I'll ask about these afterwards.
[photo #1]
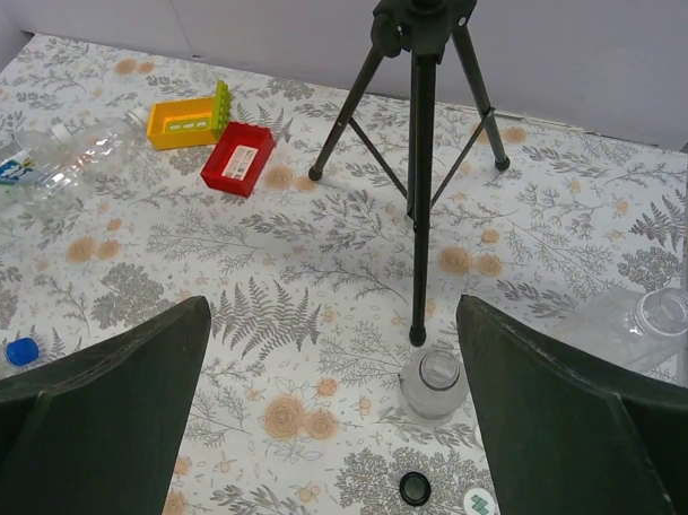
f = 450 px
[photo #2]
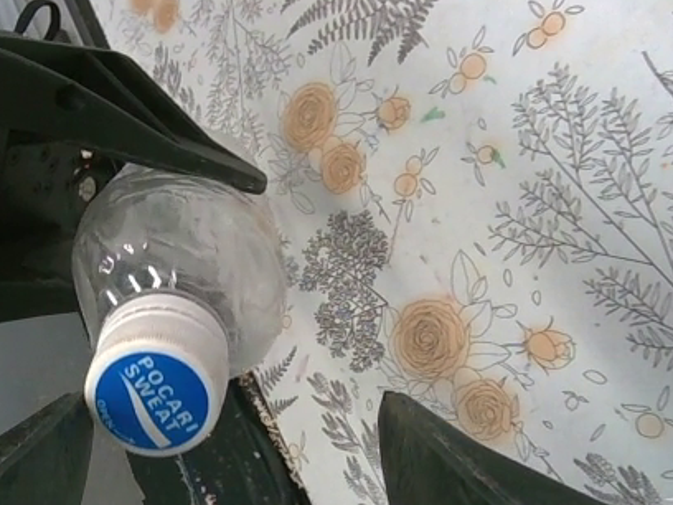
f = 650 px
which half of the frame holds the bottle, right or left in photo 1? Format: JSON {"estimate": "right"}
